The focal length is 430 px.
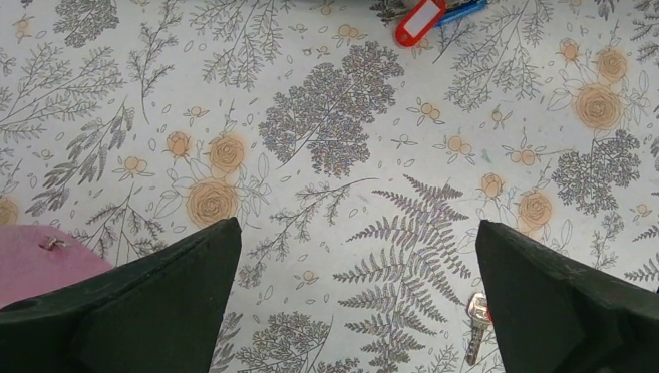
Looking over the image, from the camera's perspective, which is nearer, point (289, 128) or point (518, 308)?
point (518, 308)

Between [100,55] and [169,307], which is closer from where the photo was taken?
[169,307]

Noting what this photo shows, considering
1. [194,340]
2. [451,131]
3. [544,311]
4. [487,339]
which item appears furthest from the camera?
[451,131]

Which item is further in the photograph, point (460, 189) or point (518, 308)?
point (460, 189)

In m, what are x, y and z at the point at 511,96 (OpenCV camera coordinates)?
(0.152, -0.075, 0.348)

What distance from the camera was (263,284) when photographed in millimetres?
331

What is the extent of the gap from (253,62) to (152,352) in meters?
0.298

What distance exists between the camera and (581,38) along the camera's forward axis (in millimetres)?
354

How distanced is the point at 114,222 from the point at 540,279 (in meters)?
0.325

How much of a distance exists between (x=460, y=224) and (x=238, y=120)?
195 mm

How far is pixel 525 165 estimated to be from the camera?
0.339 m

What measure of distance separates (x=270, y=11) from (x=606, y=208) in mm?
322

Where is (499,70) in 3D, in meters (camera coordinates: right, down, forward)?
(0.143, -0.098, 0.352)

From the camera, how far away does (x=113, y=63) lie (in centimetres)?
36.2

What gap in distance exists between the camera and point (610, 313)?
0.227 ft

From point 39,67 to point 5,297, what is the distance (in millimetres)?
209

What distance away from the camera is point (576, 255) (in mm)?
327

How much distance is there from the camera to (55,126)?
1.165ft

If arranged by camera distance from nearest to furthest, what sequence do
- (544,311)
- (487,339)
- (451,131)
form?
(544,311) < (487,339) < (451,131)

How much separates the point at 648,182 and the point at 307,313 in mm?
295

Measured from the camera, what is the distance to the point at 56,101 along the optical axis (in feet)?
1.176

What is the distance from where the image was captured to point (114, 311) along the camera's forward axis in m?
0.082

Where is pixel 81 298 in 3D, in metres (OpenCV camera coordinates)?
(-0.046, 0.021, 0.084)
